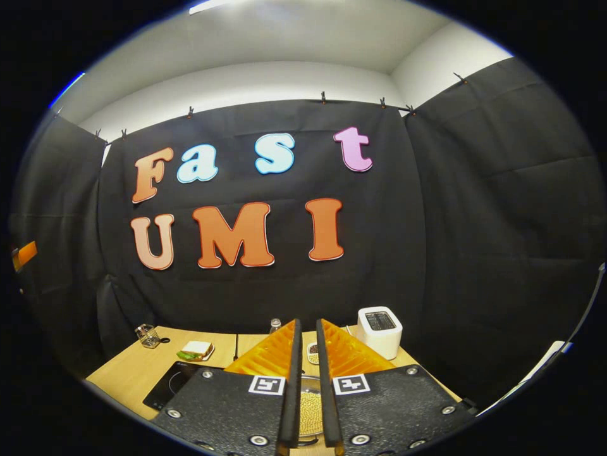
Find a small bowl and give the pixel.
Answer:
(313, 352)

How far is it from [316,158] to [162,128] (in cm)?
89.3

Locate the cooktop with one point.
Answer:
[172, 382]

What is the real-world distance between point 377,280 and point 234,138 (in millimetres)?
1006

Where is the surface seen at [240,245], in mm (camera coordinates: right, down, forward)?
(-255, 79, 788)

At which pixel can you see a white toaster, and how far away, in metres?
(379,329), 0.474 metres

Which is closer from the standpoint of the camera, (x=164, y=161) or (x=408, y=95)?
(x=164, y=161)

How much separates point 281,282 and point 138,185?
891 millimetres

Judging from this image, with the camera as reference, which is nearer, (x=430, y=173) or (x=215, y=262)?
(x=215, y=262)

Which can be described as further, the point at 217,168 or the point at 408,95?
the point at 408,95

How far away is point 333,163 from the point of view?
2.926ft

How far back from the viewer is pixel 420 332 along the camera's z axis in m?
0.804

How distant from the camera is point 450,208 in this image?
75.3 cm

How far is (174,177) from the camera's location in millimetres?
770

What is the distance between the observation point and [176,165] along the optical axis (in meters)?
0.775

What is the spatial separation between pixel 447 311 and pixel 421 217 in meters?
0.548

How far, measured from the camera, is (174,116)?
889 mm

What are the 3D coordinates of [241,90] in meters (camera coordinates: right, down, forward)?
(-0.396, -1.001, 0.964)

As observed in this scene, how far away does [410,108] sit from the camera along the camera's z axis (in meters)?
0.961

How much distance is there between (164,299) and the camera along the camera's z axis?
29.13 inches
